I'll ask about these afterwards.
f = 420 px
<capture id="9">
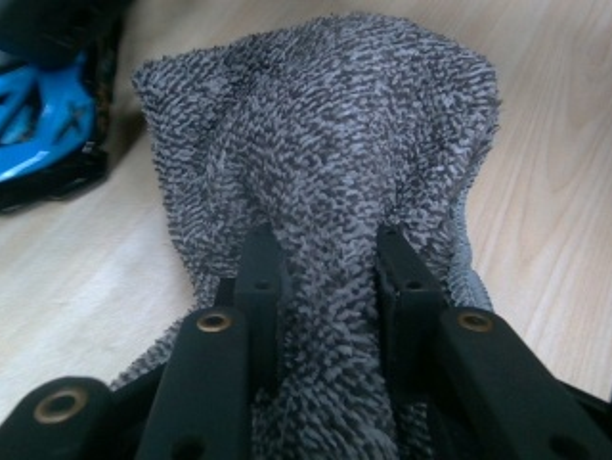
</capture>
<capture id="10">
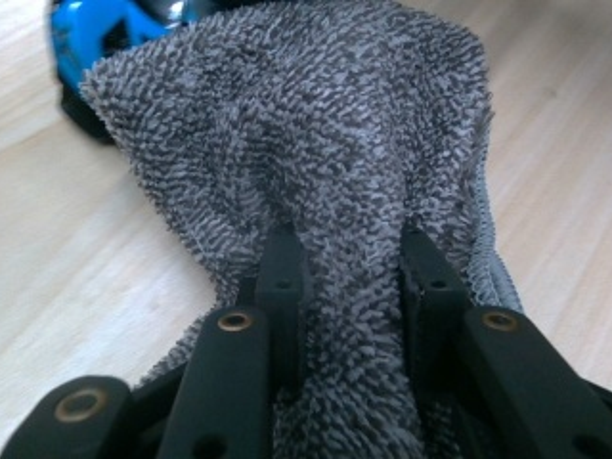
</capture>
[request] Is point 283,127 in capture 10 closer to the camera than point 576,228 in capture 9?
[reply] Yes.
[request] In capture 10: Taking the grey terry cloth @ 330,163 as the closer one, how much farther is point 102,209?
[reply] 0.033m.
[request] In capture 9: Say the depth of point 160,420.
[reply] 0.048m.
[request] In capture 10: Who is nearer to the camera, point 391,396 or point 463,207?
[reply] Point 391,396.
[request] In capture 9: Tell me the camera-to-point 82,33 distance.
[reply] 0.105m.
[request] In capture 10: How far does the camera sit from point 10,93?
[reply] 0.125m.
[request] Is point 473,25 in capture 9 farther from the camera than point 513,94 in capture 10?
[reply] Yes.
